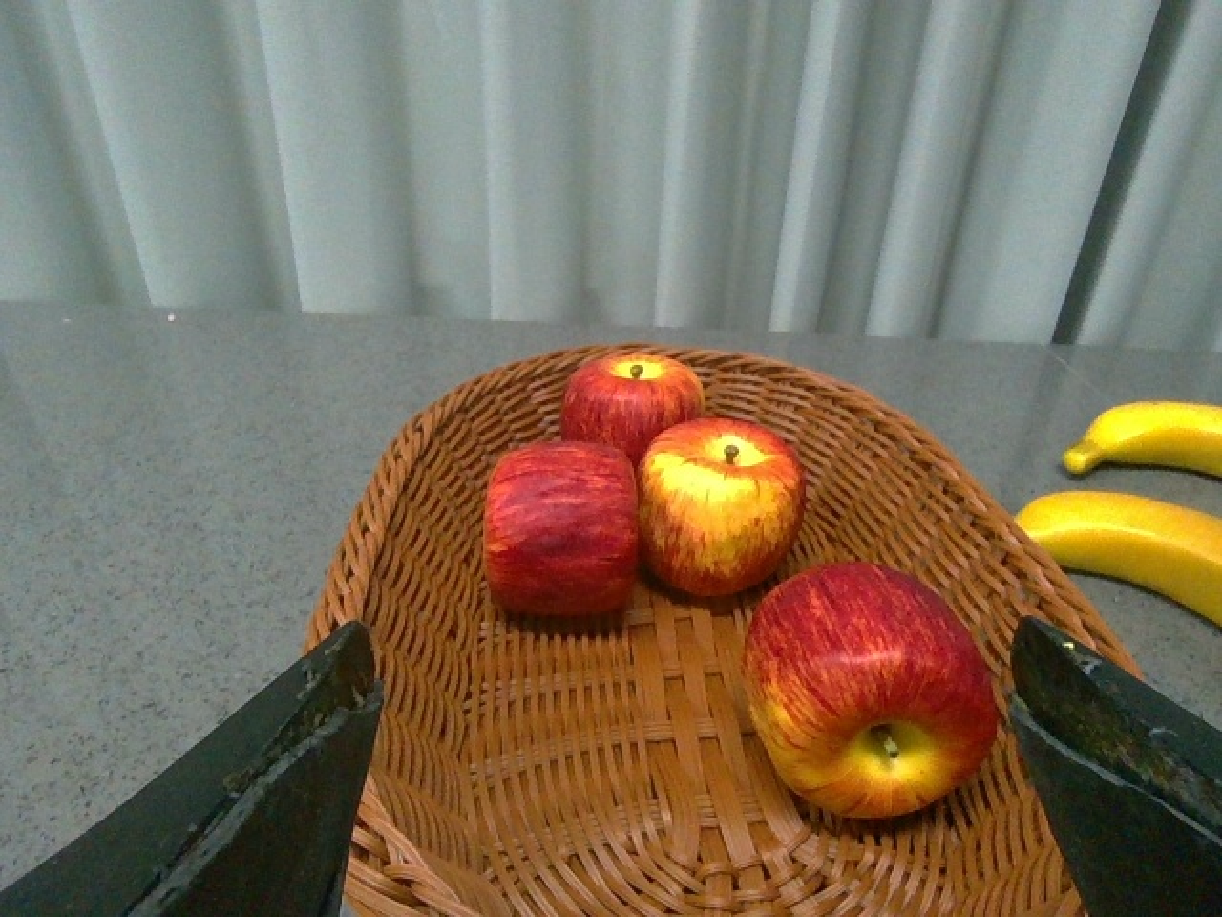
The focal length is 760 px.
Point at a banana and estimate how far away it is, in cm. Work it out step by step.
Pixel: (1159, 545)
Edges: (1115, 578), (1145, 497)
Apparent size = √((1145 - 1115)² + (578 - 497)²) = 86 px
Real size ≈ 4.1 cm
Depth = focal length · real size / apparent size = 760 · 4.1 / 86 = 36.2 cm
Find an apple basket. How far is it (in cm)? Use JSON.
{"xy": [566, 765], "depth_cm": 24.7}
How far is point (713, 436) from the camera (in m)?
0.314
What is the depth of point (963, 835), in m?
0.218
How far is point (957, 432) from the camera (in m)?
0.498
